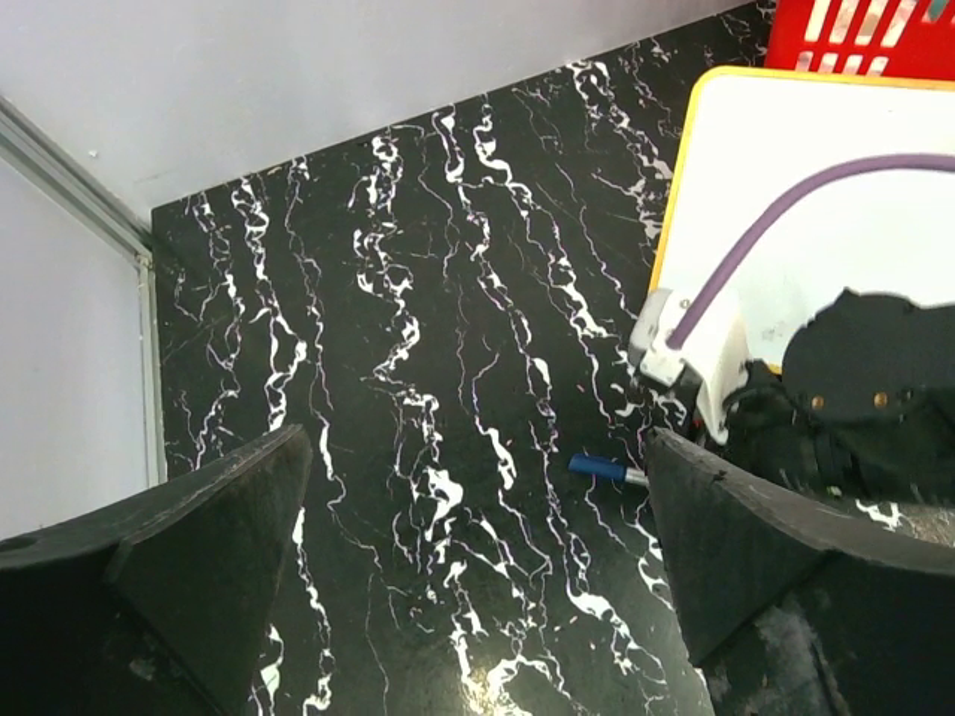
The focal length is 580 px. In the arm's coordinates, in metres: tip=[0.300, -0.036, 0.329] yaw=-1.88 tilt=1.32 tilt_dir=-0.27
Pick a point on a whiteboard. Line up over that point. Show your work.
Whiteboard: pixel (764, 127)
Where the gripper would land: (542, 573)
Offset right in the image ≈ 0.178 m
Offset up in the image ≈ 0.287 m
Image right, in the arm's axes = (cos(yaw), sin(yaw)) = (cos(-1.88), sin(-1.88)) = (-0.304, -0.953)
Image up, in the arm's axes = (-sin(yaw), cos(yaw)) = (0.953, -0.304)
Move = offset right × image right + offset up × image up = 0.178 × (-0.304, -0.953) + 0.287 × (0.953, -0.304) = (0.219, -0.257) m
New position = tip + move = (0.300, -0.036) + (0.219, -0.257) = (0.519, -0.293) m
Length of the move = √(0.219² + (-0.257)²) = 0.338 m
Lined up before moving (within 0.02 m)? 0.338 ≥ 0.02, so no
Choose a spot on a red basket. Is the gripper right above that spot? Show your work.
Red basket: pixel (897, 38)
Where the gripper would land: (542, 573)
Offset right in the image ≈ 0.249 m
Offset up in the image ≈ 0.303 m
Image right, in the arm's axes = (cos(yaw), sin(yaw)) = (cos(-1.88), sin(-1.88)) = (-0.304, -0.953)
Image up, in the arm's axes = (-sin(yaw), cos(yaw)) = (0.953, -0.304)
Move = offset right × image right + offset up × image up = 0.249 × (-0.304, -0.953) + 0.303 × (0.953, -0.304) = (0.213, -0.329) m
New position = tip + move = (0.300, -0.036) + (0.213, -0.329) = (0.513, -0.365) m
Length of the move = √(0.213² + (-0.329)²) = 0.392 m
Lined up (within 0.02 m)? 0.392 ≥ 0.02, so no
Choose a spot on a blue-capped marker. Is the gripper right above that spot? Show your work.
Blue-capped marker: pixel (602, 469)
Where the gripper would land: (542, 573)
Offset right in the image ≈ 0.049 m
Offset up in the image ≈ 0.076 m
Image right, in the arm's axes = (cos(yaw), sin(yaw)) = (cos(-1.88), sin(-1.88)) = (-0.304, -0.953)
Image up, in the arm's axes = (-sin(yaw), cos(yaw)) = (0.953, -0.304)
Move = offset right × image right + offset up × image up = 0.049 × (-0.304, -0.953) + 0.076 × (0.953, -0.304) = (0.058, -0.070) m
New position = tip + move = (0.300, -0.036) + (0.058, -0.070) = (0.358, -0.106) m
Length of the move = √(0.058² + (-0.070)²) = 0.091 m
Lined up (within 0.02 m)? 0.091 ≥ 0.02, so no
